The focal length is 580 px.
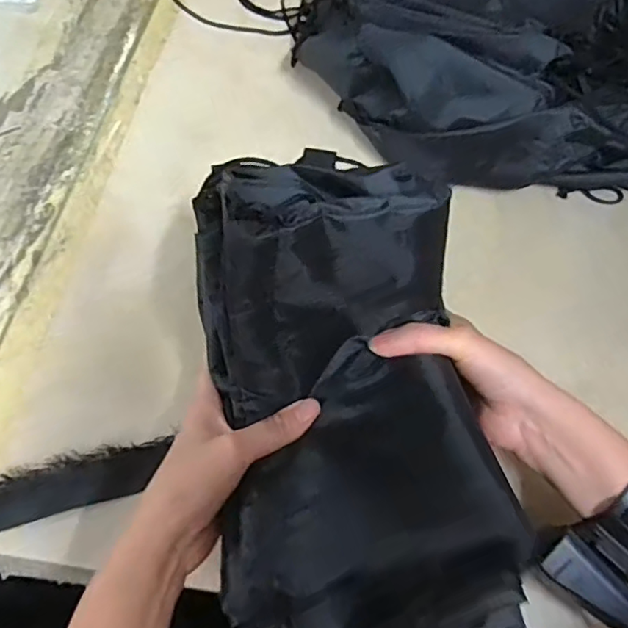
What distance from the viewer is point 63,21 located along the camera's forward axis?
61.9cm

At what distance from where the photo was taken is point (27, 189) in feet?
1.74

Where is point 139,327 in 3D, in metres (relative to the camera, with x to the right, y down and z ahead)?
(-0.139, 0.007, 0.475)

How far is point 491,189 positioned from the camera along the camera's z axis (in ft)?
1.72

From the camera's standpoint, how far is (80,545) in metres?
0.41

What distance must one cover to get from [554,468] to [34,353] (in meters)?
0.39

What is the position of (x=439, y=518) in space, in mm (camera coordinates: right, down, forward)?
(61, 94, 282)

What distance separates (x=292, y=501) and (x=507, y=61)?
1.315 feet

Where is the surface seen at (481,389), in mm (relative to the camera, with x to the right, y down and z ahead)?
(108, 45, 371)

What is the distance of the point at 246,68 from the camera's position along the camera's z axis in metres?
0.60

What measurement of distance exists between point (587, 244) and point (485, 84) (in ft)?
0.56

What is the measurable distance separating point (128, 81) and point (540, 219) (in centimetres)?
43.7

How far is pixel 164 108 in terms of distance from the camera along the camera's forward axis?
57.1cm

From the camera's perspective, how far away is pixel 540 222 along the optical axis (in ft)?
1.68

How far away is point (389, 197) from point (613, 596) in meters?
0.27

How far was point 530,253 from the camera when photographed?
50.6 cm

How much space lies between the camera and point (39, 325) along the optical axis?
480mm
